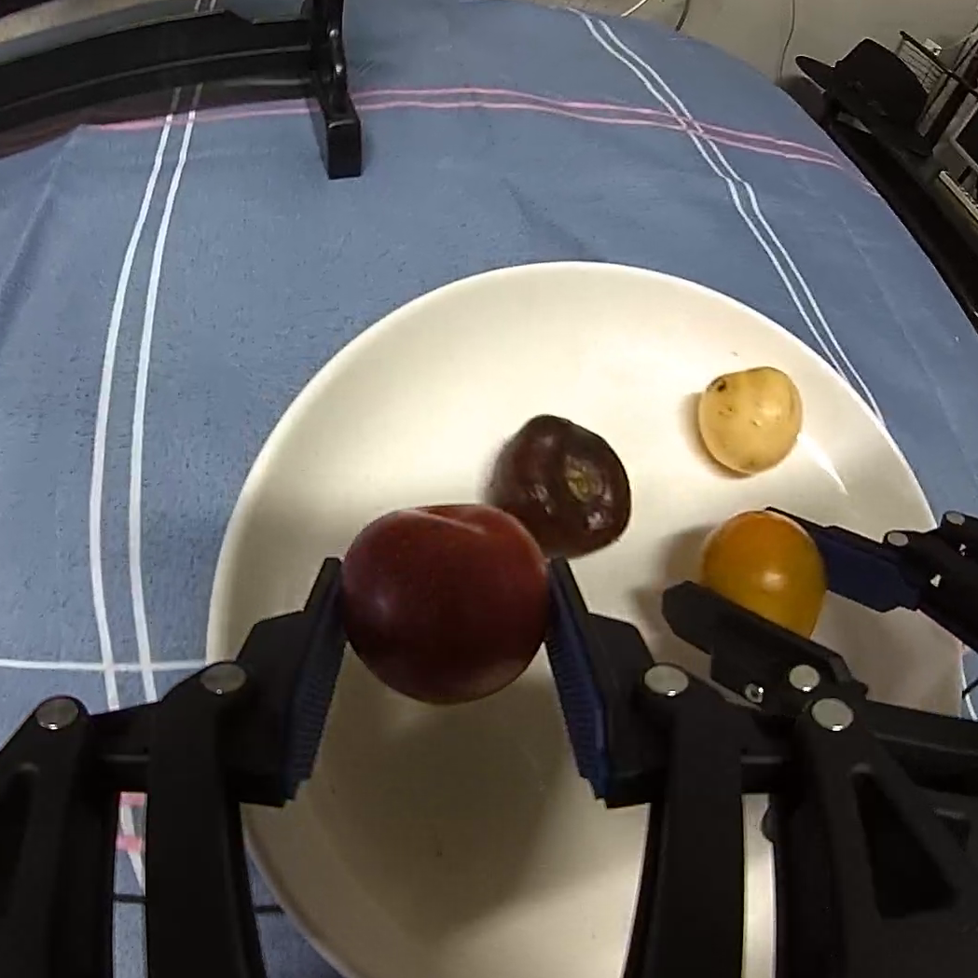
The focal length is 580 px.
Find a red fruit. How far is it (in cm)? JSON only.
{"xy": [445, 588], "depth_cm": 9.7}
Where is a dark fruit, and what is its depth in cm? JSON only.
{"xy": [559, 478], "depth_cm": 15.7}
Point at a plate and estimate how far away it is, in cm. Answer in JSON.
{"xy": [445, 858], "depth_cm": 11.9}
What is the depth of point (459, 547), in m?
0.10
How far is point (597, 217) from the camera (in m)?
0.25
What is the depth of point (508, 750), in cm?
13.9
